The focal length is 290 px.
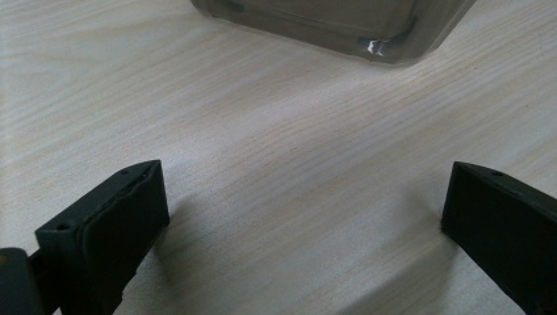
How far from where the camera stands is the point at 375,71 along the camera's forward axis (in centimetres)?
13.1

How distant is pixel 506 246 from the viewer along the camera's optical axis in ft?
0.226

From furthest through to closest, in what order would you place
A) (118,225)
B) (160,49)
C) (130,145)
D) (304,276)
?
(160,49)
(130,145)
(304,276)
(118,225)

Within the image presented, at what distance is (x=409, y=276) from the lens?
0.096 m

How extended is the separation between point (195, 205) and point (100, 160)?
0.145ft

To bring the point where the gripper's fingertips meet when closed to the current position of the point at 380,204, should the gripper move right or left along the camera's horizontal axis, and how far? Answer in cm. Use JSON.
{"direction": "right", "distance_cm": 2.8}

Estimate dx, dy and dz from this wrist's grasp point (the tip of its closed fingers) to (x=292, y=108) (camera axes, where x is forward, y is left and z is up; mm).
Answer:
(10, 4, 29)

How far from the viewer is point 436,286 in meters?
0.095

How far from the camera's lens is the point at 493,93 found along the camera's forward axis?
126 millimetres

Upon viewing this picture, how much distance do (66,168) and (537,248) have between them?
15.0 cm

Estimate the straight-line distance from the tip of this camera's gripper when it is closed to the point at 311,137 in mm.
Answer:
17

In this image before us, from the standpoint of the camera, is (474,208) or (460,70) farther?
(460,70)

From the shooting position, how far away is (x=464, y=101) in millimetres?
124

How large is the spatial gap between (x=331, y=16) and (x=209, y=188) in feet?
0.339

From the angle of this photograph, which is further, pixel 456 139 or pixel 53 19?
pixel 53 19

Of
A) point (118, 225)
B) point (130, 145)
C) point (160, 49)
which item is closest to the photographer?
point (118, 225)

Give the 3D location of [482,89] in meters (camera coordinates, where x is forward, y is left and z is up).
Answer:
(0.127, -0.092, 0.031)

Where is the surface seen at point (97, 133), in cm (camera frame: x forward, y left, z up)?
(11.9, 7.6, 1.0)

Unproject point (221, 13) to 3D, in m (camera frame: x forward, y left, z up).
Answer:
(0.145, 0.029, 0.074)

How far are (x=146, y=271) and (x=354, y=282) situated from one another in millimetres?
71

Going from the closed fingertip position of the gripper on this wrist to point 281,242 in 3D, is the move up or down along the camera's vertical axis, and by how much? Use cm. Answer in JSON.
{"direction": "down", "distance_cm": 2.2}

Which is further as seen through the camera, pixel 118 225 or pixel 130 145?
pixel 130 145

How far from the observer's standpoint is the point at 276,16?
0.471ft

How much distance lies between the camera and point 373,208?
0.346ft

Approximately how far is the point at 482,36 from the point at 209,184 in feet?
0.491

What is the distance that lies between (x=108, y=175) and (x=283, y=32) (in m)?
0.102

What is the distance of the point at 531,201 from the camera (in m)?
0.064
